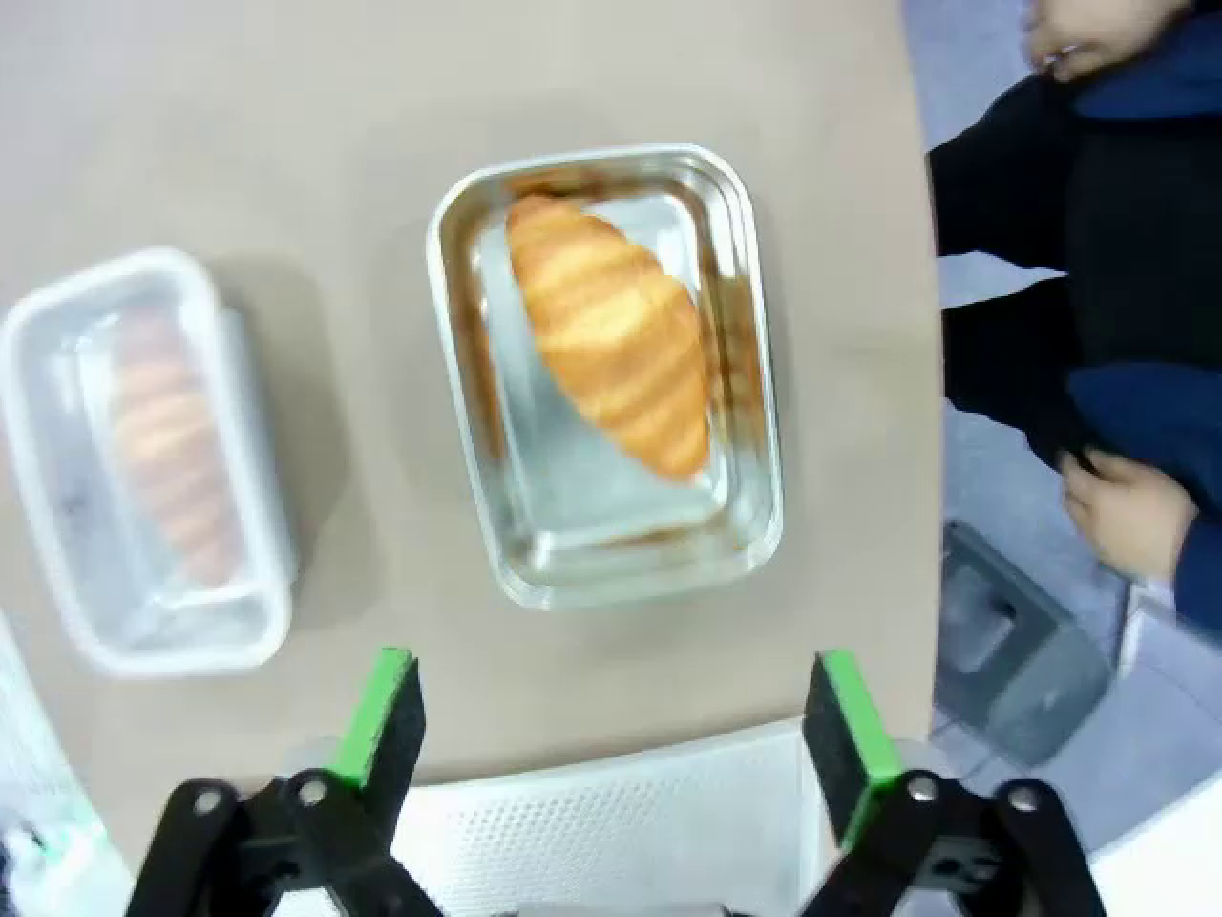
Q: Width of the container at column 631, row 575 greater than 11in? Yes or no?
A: No
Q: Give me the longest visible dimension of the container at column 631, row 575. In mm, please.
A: The span of the container at column 631, row 575 along its longest direction is 187mm.
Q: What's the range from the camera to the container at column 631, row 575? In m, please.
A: Relative to the camera, the container at column 631, row 575 sits at a depth of 0.306m.
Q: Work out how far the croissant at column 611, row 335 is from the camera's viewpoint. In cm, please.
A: The croissant at column 611, row 335 is at a depth of 27.2cm.
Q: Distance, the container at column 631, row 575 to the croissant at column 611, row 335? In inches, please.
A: Measured point to point, the container at column 631, row 575 and the croissant at column 611, row 335 are 4.2in apart.
